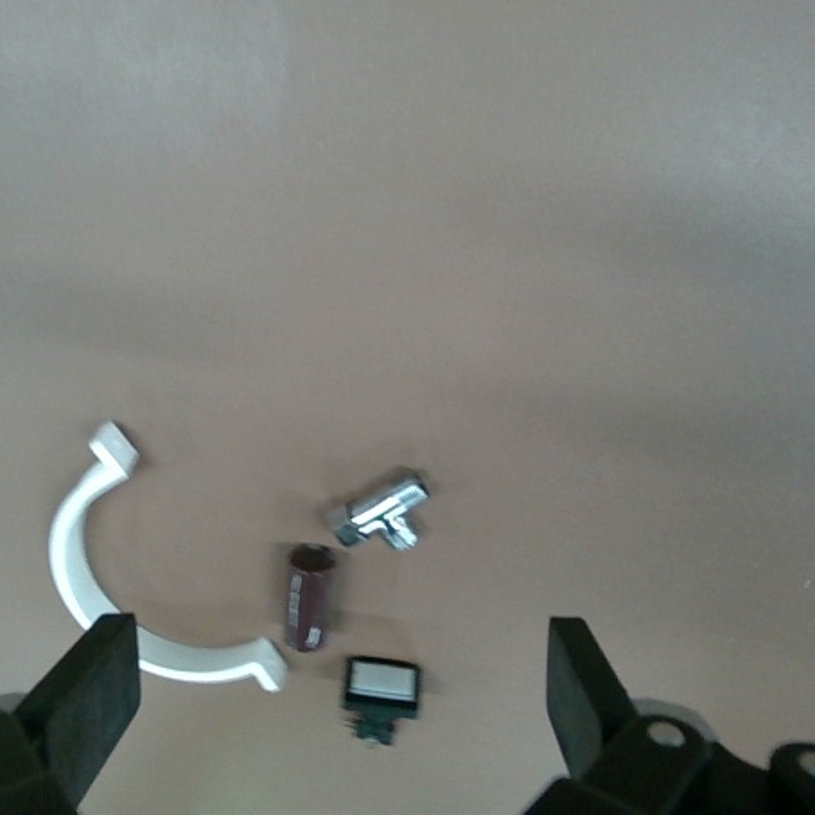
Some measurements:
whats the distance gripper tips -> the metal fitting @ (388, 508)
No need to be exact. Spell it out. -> twenty-four centimetres
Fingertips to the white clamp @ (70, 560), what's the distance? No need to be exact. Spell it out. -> thirty-three centimetres
